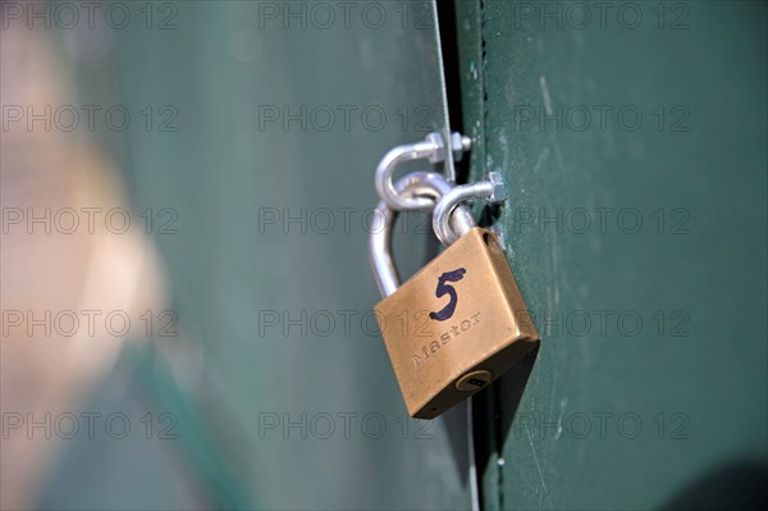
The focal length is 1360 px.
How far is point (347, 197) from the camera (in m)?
0.462
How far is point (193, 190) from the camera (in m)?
0.450
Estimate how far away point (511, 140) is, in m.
0.412
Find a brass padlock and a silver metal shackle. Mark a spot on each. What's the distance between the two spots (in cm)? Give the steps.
Brass padlock: pixel (453, 319), depth ≈ 38.8 cm
Silver metal shackle: pixel (389, 215), depth ≈ 43.3 cm
Offset in the image plane ≈ 3.6 cm
Depth offset = 43.3 - 38.8 = 4.5 cm
Straight-line distance = √(offset in the image plane² + depth offset²) = √(3.6² + 4.5²) = 5.8 cm
